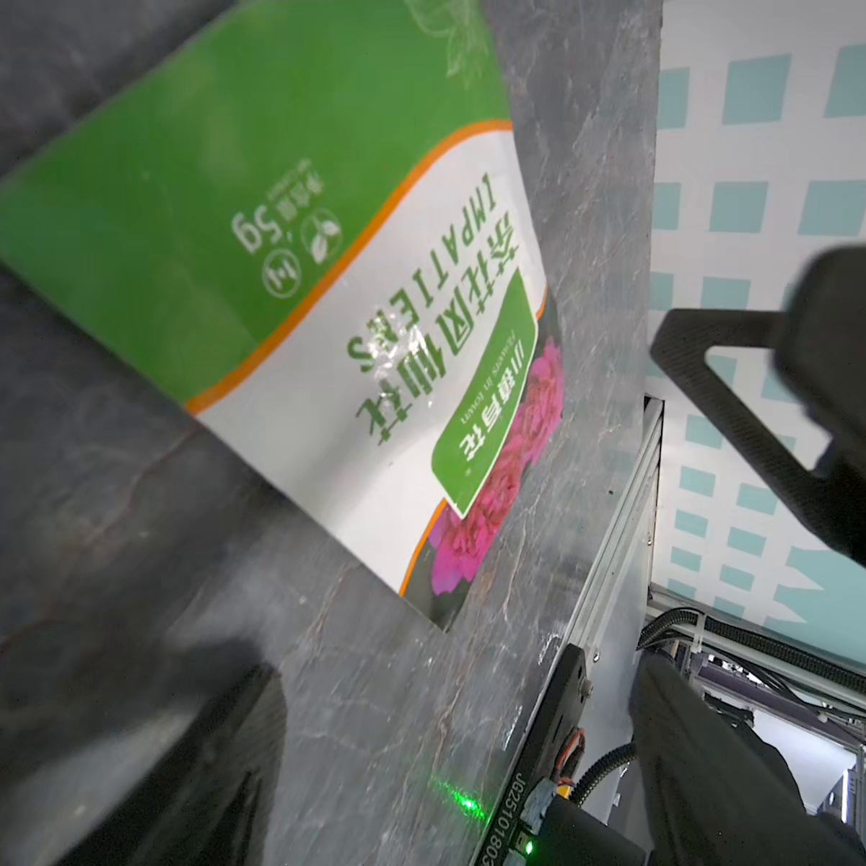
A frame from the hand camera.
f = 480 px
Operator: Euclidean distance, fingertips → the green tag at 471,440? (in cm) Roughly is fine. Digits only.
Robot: 7
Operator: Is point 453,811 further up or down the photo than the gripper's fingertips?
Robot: down
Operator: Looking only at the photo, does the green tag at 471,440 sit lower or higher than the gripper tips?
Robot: higher
